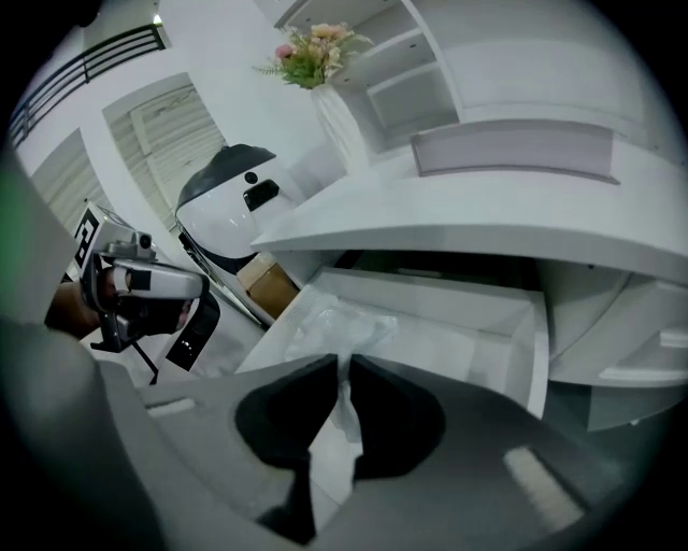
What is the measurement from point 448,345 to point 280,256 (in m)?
0.31

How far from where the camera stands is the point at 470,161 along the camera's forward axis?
93 millimetres

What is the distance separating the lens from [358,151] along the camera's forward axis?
0.985ft

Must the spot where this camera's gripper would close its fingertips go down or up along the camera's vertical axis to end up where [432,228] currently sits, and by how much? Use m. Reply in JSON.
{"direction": "up", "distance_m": 0.075}

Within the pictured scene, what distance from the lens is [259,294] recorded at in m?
0.37

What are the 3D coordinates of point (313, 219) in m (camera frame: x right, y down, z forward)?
(-0.035, -0.062, 0.172)

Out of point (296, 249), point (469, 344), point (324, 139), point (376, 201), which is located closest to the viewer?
point (376, 201)

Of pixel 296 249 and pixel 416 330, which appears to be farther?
pixel 416 330

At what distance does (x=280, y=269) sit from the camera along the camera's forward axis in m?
0.39

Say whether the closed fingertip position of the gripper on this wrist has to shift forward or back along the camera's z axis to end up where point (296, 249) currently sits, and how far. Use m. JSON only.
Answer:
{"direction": "forward", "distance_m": 0.051}

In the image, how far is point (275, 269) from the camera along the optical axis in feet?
1.25

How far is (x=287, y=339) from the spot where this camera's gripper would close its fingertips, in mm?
210

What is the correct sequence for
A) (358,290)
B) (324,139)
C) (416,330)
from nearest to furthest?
1. (416,330)
2. (358,290)
3. (324,139)

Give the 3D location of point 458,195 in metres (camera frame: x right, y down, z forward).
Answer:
(0.068, -0.048, 0.081)

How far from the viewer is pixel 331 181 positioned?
0.79 metres

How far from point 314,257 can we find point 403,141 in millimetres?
520

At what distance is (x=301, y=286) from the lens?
32.7 cm

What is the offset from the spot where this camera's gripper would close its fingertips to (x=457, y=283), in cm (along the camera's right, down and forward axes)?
(13.9, -4.3, 6.2)

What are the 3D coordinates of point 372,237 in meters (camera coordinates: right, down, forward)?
(0.016, -0.022, 0.094)

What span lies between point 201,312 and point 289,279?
421 mm

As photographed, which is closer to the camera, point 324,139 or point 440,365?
point 440,365

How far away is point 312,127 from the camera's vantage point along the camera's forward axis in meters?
0.60

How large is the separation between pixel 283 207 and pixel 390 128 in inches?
21.21

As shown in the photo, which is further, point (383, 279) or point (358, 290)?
point (358, 290)

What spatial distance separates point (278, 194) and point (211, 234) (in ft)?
1.07

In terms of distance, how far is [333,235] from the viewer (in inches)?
4.47

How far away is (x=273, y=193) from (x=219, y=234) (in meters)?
0.28
